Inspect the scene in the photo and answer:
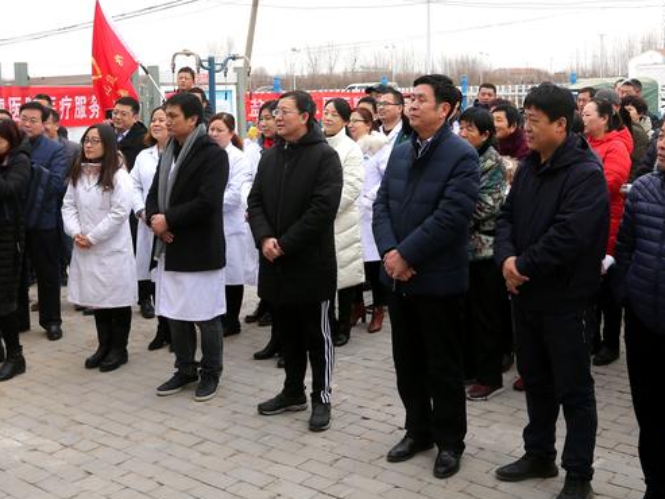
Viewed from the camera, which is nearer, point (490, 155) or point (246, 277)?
point (490, 155)

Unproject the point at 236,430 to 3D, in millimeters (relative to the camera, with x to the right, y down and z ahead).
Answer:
(-559, 1059, 4940)

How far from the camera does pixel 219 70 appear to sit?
17.1 meters

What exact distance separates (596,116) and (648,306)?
2408 mm

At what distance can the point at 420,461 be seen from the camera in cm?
444

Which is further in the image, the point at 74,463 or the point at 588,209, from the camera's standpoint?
the point at 74,463

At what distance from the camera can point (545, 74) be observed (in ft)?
172

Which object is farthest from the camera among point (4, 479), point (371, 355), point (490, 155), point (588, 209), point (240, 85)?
point (240, 85)

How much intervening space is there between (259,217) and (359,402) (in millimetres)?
1360

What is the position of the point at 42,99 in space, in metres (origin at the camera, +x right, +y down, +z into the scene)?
(-3.01, -1.56, 8.80)

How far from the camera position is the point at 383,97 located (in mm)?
6891

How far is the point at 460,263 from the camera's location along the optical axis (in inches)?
166

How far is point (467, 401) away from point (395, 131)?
243cm

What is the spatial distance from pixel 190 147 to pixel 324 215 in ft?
3.64

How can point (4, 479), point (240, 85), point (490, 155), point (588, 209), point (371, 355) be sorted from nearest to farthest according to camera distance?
point (588, 209)
point (4, 479)
point (490, 155)
point (371, 355)
point (240, 85)

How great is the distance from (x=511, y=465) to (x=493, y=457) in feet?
0.92

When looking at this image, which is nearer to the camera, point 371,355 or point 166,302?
point 166,302

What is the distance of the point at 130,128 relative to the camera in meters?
7.69

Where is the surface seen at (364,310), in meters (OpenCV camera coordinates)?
(0.28, 0.53, 7.36)

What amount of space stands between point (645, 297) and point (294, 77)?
171ft

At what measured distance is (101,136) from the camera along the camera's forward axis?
608cm

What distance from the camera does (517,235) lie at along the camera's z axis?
12.9 ft

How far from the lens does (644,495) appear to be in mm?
3913
